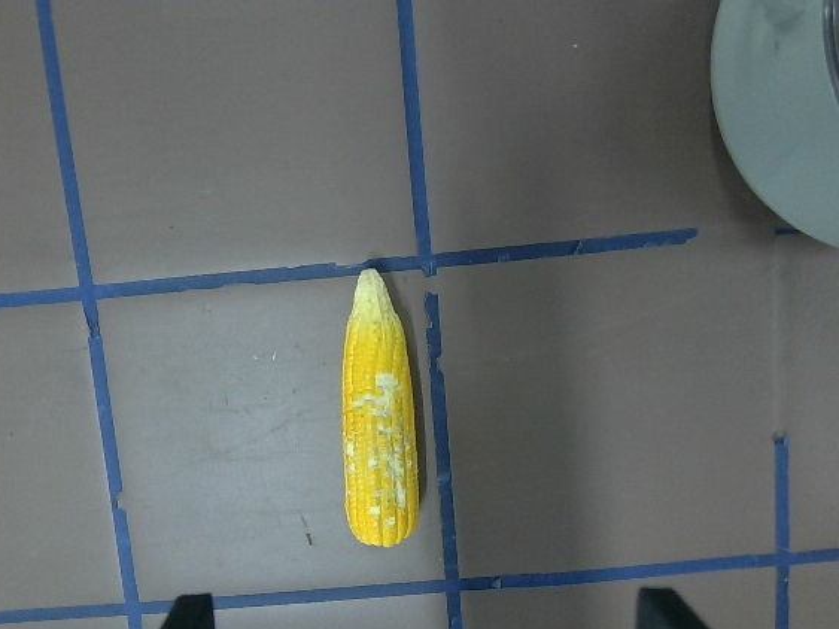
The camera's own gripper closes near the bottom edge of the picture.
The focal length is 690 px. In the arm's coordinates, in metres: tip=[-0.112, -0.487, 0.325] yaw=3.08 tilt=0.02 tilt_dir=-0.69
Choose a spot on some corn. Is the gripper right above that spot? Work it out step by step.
Corn: pixel (380, 458)
Spot straight below the gripper: (397, 407)
Gap right in the image ≈ -0.011 m
Gap up in the image ≈ -0.032 m
Image right, in the arm's axes = (cos(yaw), sin(yaw)) = (cos(3.08), sin(3.08)) = (-0.998, 0.062)
Image up, in the arm's axes = (-sin(yaw), cos(yaw)) = (-0.062, -0.998)
Move = gap right · image right + gap up · image up = -0.011 · (-0.998, 0.062) + (-0.032) · (-0.062, -0.998) = (0.013, 0.031) m
Target = tip + move = (-0.112, -0.487) + (0.013, 0.031) = (-0.099, -0.456) m
Distance to move = √(0.013² + 0.031²) = 0.034 m
Lined up (within 0.02 m)? 0.034 ≥ 0.02, so no
